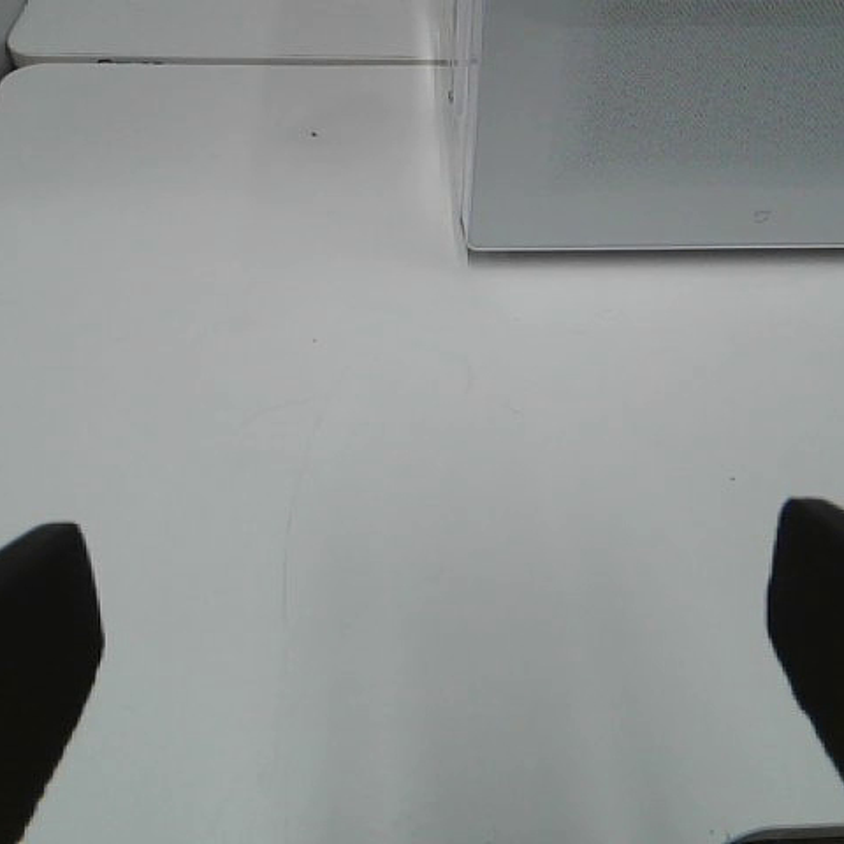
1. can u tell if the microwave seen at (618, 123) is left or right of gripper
Right.
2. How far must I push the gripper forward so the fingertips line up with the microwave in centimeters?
37.2 centimeters.
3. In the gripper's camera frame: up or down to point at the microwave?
Up.
